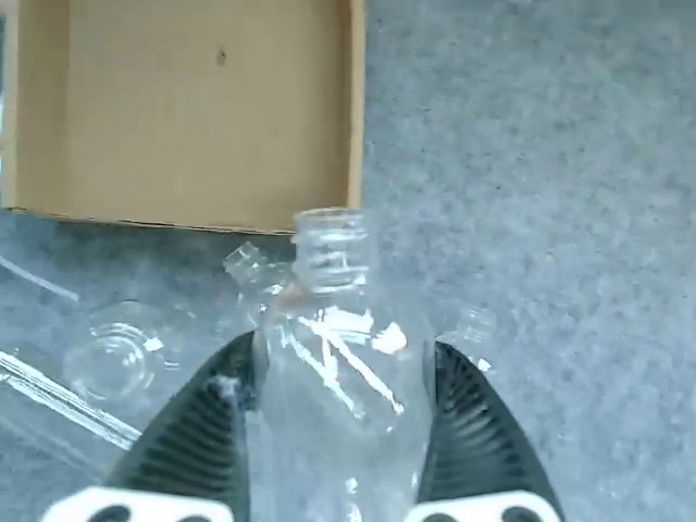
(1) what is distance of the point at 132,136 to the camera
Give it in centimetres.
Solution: 25.4 centimetres.
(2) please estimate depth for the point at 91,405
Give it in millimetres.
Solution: 249 millimetres.
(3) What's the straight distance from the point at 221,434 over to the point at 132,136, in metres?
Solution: 0.209 metres.
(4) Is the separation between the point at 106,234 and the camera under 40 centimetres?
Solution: Yes.
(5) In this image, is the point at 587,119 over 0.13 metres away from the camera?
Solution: Yes.
